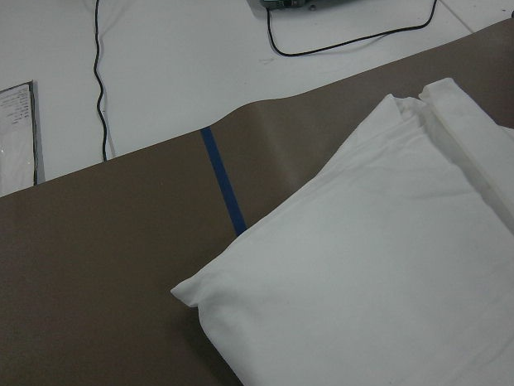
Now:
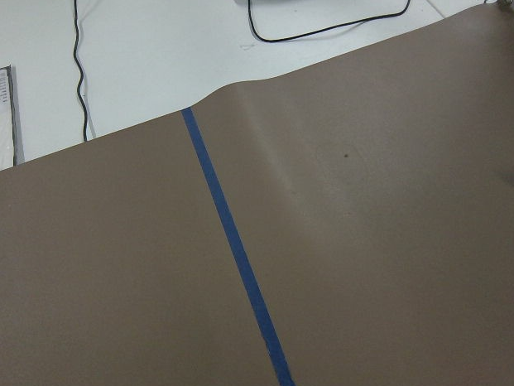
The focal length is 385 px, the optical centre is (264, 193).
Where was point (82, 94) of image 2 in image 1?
[102, 109]
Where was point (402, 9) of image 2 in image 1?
[425, 21]
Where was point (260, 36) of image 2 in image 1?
[279, 49]
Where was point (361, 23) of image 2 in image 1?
[383, 36]
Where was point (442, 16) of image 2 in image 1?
[469, 29]
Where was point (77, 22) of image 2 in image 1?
[98, 37]
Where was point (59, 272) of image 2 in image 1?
[76, 297]
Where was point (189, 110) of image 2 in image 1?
[209, 130]
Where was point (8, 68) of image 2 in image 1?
[30, 83]
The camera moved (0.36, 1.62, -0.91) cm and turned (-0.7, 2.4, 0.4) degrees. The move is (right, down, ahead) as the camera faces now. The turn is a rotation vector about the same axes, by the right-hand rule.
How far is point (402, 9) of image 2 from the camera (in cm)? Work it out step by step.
Same point in image 1: (425, 21)
Lens distortion: small
Corrected for the turn = (425, 21) rotated by (0.7, -2.4, -0.4) degrees = (406, 17)
Parallax in y = 17 - 9 = 8 px, too small to triangulate
Depth by eye: about 59.5 cm
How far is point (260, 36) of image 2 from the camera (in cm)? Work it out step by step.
Same point in image 1: (279, 49)
Lens distortion: small
Corrected for the turn = (279, 49) rotated by (0.7, -2.4, -0.4) degrees = (262, 44)
Parallax in y = 44 - 36 = 8 px, too small to triangulate
Depth by eye: about 58.9 cm
